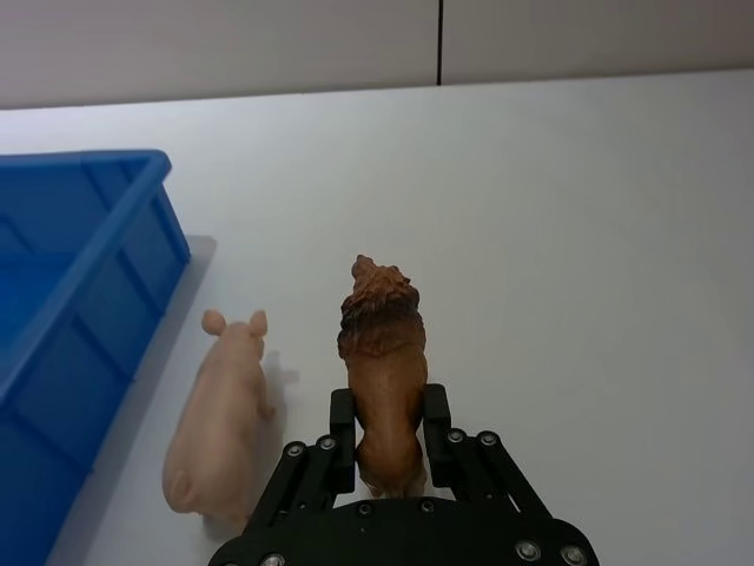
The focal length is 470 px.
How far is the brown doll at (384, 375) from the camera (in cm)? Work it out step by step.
Actual size ~ 2.8 cm
Edge pixels: (348, 377), (427, 374)
Size in pixels = sqrt((427 - 348)**2 + (377 - 374)**2) = 79 px
Depth = focal length * actual size / size in pixels = 470 * 2.8 / 79 = 16.7 cm
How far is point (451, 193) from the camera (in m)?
0.354
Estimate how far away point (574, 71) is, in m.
0.487
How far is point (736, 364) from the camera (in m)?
0.235
